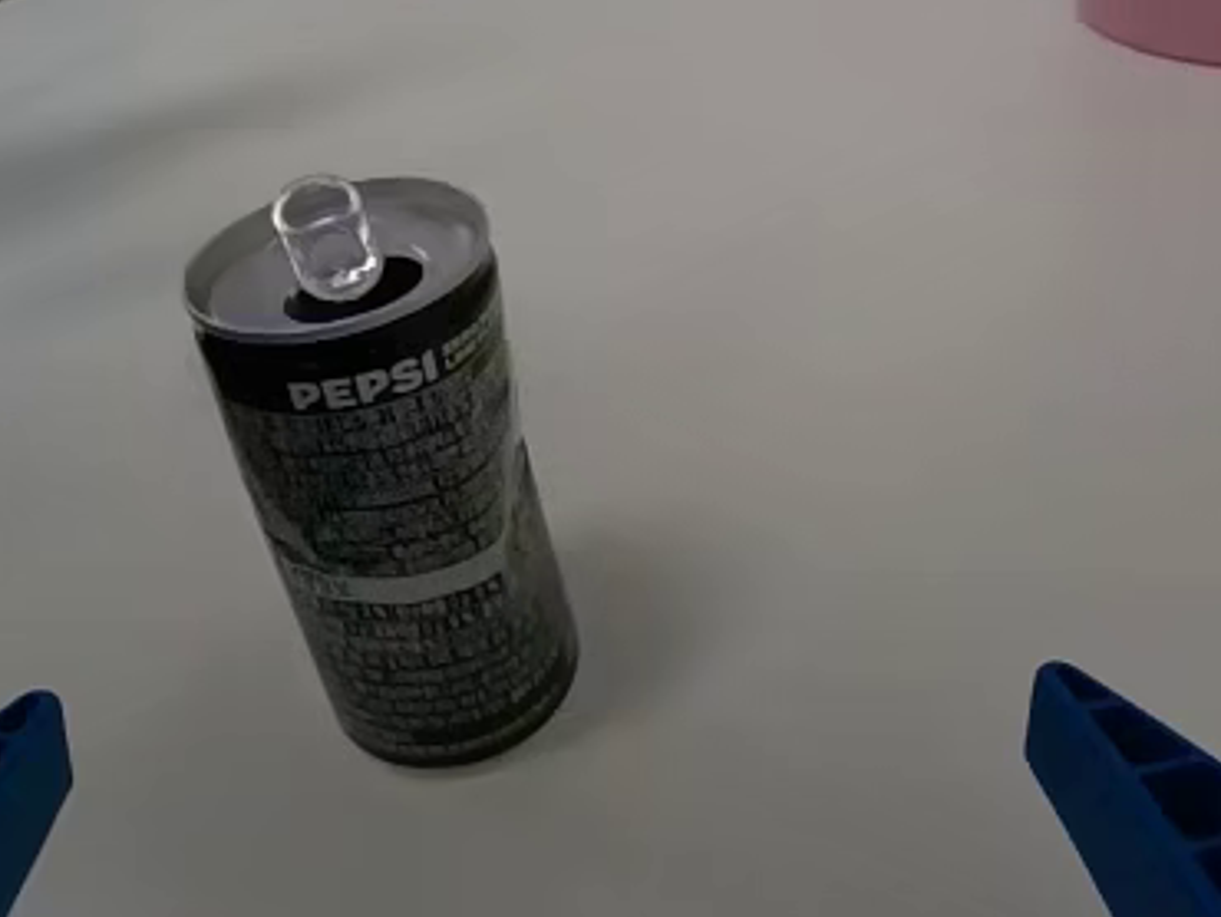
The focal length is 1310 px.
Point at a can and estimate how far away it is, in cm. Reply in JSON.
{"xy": [391, 476], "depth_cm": 20.8}
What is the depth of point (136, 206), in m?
0.513
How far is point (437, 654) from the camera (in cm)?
22.9
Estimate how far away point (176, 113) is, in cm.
59.7
